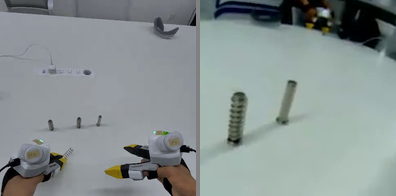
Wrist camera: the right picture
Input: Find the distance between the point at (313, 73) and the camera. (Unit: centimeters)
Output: roughly 49.1 cm
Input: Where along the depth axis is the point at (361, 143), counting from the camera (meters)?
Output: roughly 0.280 m
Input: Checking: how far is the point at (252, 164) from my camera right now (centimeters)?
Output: roughly 18.7 cm
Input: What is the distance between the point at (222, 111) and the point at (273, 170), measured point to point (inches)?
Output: roughly 4.4 in
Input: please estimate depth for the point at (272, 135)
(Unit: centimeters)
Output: roughly 23.8 cm
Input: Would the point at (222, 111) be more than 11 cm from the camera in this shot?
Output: yep
